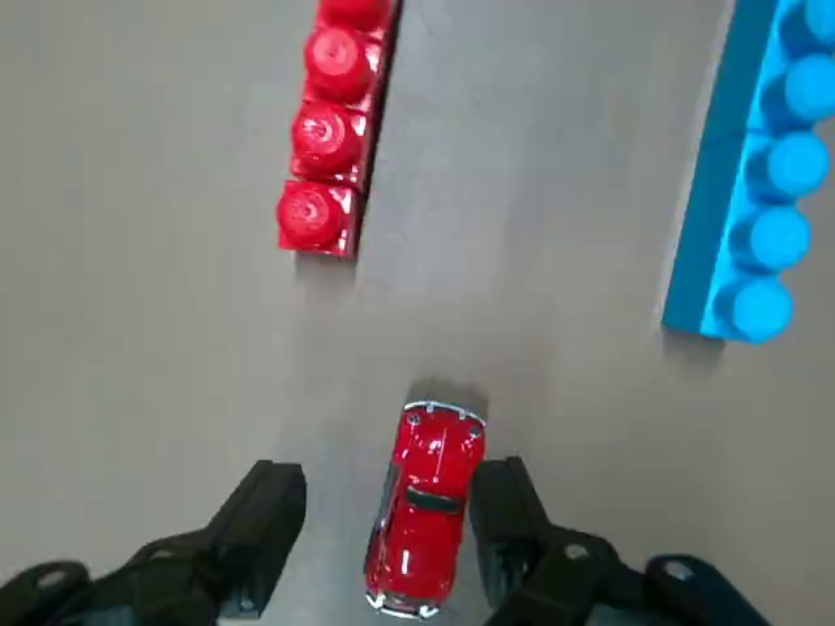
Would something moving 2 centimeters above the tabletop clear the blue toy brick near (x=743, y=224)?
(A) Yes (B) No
B
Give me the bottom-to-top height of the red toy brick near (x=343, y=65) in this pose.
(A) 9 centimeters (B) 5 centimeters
B
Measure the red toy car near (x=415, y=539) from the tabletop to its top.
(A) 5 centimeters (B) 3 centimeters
A
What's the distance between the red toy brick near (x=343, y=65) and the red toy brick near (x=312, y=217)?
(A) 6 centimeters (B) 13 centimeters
A
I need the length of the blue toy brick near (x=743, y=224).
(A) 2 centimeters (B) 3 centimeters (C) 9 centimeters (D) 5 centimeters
C
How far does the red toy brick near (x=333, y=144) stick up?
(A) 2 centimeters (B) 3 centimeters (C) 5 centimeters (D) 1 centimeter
C
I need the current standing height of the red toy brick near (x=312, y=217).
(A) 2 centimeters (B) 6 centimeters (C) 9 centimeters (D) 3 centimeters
B
